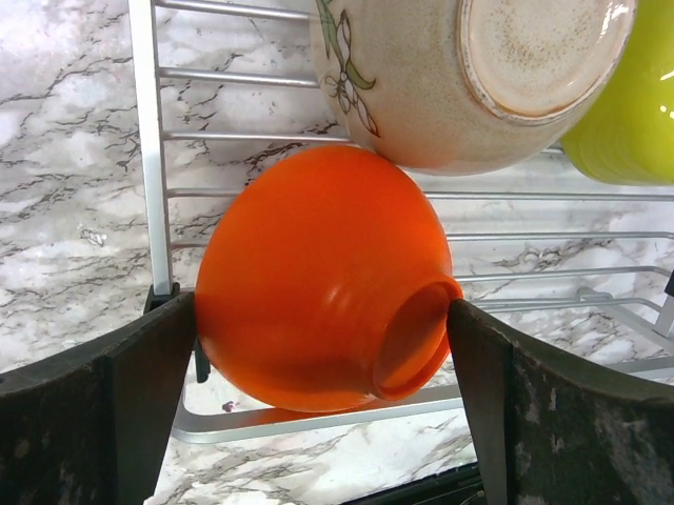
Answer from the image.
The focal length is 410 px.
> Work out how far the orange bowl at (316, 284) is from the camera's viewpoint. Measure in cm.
12 centimetres
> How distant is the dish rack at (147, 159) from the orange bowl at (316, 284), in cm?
8 centimetres
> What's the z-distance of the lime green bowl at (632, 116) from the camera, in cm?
17 centimetres
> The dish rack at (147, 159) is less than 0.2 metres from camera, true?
yes
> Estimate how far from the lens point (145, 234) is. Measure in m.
0.22 metres
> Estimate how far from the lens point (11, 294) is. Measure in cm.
21 centimetres
